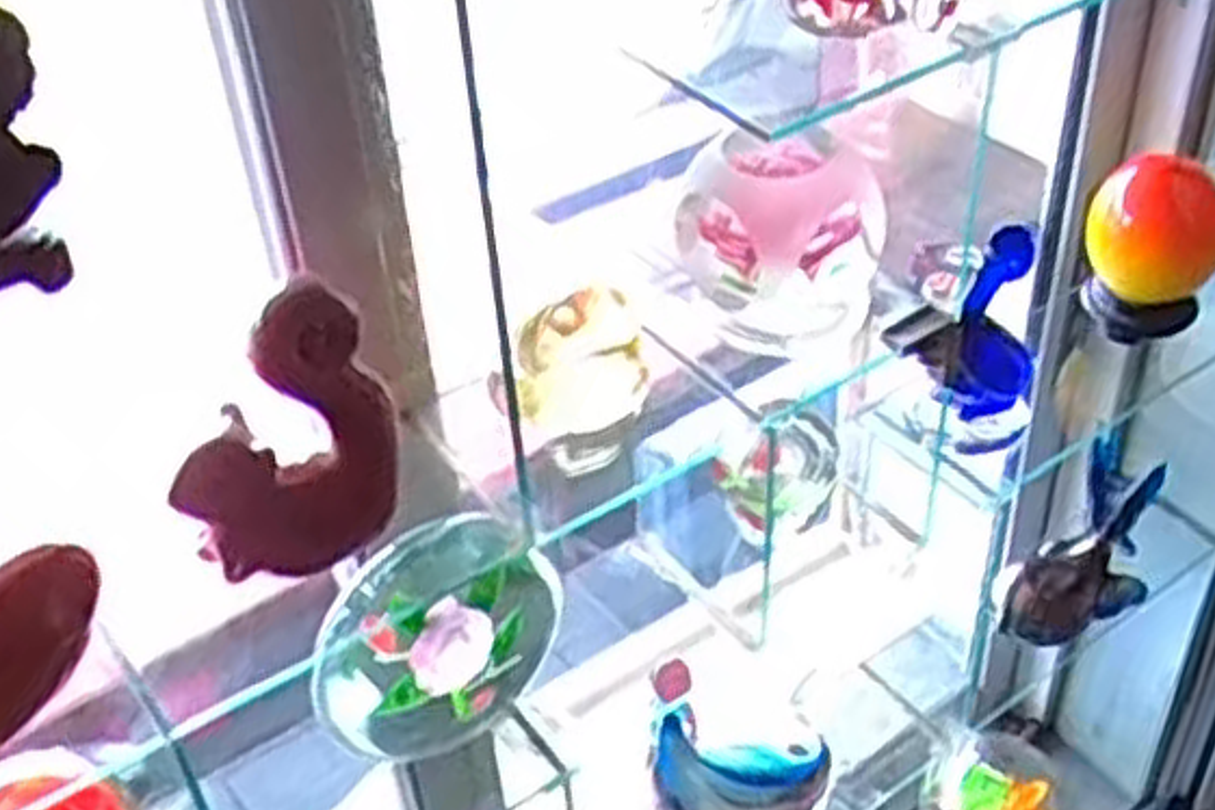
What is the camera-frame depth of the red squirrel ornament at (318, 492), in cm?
50.6
